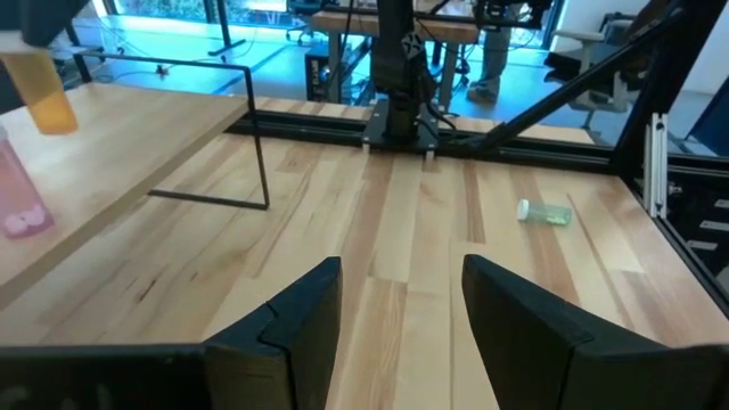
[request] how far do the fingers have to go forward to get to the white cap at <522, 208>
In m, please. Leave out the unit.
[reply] 0.363
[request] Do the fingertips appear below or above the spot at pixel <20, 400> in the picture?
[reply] Above
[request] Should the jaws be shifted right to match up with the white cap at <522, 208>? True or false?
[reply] True
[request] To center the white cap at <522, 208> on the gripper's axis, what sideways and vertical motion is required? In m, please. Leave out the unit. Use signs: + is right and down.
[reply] (0.193, 0.112)
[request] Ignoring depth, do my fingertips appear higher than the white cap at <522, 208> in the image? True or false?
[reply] False
